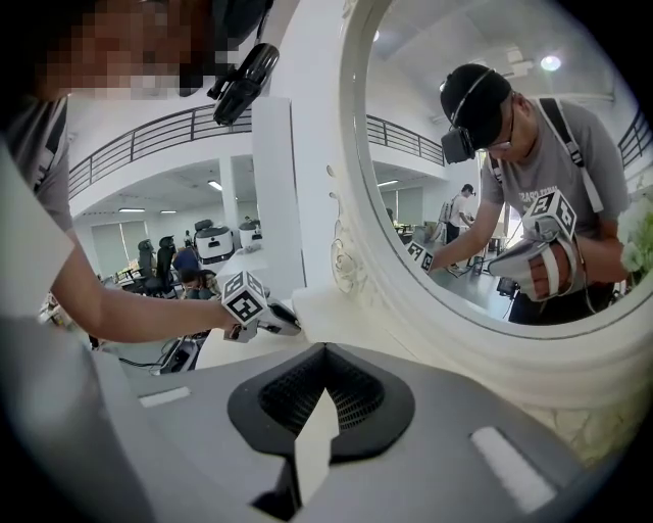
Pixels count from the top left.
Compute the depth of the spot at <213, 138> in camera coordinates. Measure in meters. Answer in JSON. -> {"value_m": 2.098}
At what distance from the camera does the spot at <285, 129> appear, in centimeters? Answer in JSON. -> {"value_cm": 81.2}
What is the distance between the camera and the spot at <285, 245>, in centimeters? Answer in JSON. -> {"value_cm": 104.5}
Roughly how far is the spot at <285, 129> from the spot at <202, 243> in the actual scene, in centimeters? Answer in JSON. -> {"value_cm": 199.7}
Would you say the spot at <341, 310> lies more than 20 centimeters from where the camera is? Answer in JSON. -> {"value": true}
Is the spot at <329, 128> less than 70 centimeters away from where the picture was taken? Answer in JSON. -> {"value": true}
